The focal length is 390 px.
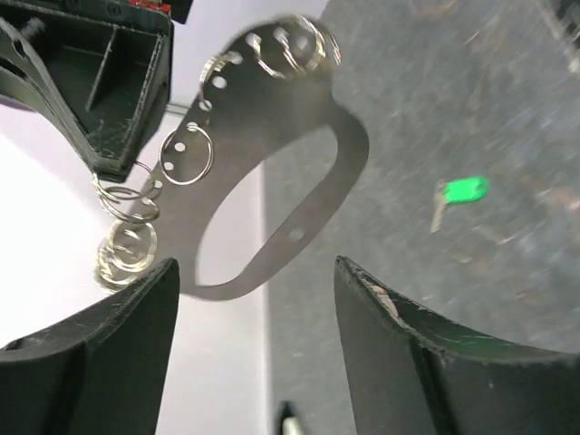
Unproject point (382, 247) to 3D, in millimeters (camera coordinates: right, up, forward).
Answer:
(117, -39, 510)

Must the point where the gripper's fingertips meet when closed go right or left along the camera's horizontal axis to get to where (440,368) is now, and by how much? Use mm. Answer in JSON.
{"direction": "right", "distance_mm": 38}

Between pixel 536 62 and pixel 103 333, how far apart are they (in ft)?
1.295

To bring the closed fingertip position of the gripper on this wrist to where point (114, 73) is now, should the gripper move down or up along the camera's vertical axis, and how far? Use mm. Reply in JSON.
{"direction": "up", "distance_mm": 88}

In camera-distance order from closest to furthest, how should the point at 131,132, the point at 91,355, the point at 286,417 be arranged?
the point at 91,355
the point at 131,132
the point at 286,417

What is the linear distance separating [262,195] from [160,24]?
846 millimetres

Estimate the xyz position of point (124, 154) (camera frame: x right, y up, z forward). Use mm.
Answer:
(-67, 26, 154)

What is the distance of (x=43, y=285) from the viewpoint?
0.746 metres

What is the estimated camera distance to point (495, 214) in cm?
36.1

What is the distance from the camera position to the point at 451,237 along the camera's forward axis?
1.328 feet

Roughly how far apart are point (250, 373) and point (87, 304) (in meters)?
0.367

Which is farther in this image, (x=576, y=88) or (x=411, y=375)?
(x=576, y=88)

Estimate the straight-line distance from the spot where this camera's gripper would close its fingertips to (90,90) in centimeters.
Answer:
11.3

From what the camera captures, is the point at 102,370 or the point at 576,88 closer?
the point at 102,370

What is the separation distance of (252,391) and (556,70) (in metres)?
0.741

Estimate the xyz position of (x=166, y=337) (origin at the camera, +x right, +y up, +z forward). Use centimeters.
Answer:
(-4.1, -3.9, 12.5)

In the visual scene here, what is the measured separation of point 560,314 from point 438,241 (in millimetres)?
138

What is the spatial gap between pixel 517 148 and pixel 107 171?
336 mm

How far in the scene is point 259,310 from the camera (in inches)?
35.32

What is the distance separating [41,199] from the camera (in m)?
0.822

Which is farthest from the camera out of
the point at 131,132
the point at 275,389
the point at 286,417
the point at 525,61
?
the point at 275,389

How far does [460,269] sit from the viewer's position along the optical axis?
38.8 cm

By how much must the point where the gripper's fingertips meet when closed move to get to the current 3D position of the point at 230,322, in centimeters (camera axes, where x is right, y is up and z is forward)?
(-12.1, -21.4, 71.3)

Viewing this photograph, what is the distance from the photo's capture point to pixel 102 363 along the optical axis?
0.245 ft

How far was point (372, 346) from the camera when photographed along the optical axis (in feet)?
0.334

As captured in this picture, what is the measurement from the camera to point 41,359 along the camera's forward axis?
6.0cm

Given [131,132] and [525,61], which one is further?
[525,61]
